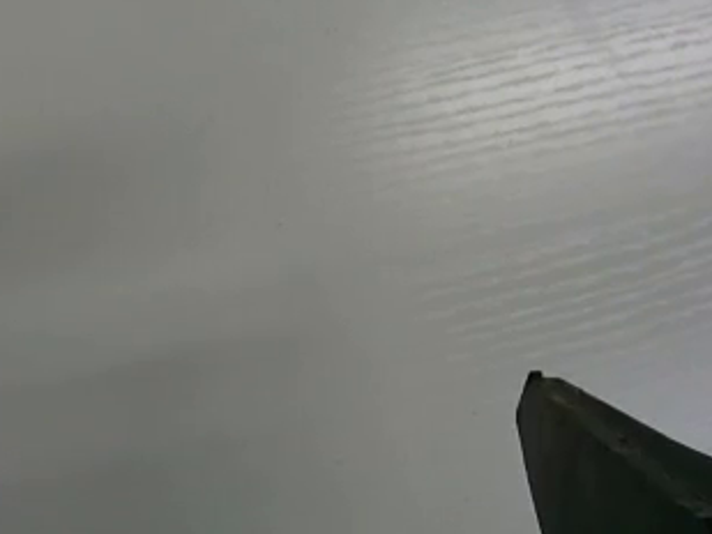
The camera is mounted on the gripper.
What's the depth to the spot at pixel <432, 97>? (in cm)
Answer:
26.2 cm.
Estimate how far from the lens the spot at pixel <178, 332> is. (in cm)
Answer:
26.2 cm.
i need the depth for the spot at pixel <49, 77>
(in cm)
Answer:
25.1 cm.
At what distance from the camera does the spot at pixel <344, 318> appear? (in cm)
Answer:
26.6 cm.
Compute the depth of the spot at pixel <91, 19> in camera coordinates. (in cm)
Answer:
25.1 cm.
